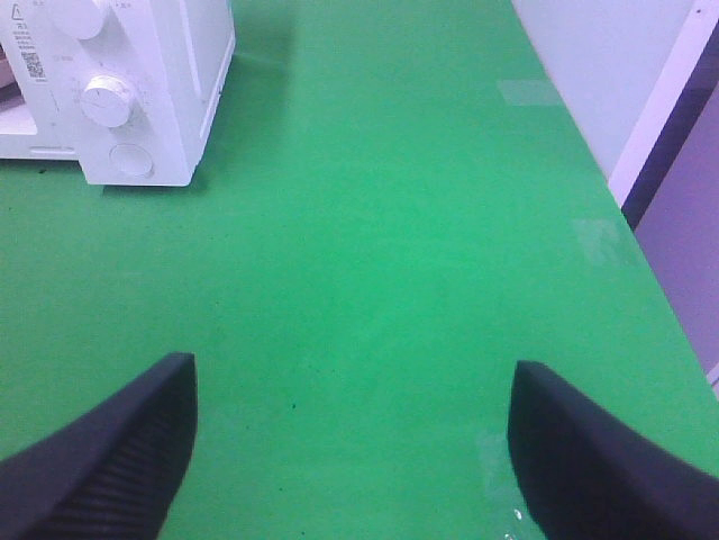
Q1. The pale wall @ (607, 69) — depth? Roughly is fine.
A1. About 23 inches.

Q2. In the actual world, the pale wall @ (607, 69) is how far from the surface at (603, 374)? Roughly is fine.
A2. It comes to 13 inches.

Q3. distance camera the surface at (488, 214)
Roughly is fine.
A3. That's 21 inches.

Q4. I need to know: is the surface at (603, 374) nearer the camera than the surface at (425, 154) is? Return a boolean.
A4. True

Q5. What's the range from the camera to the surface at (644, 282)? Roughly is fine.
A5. Roughly 19 inches from the viewpoint.

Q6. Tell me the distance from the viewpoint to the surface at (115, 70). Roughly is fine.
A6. Its depth is about 17 inches.

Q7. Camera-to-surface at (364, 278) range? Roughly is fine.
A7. Looks like 19 inches.

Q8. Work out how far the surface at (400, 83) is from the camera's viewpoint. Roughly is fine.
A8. Approximately 27 inches.

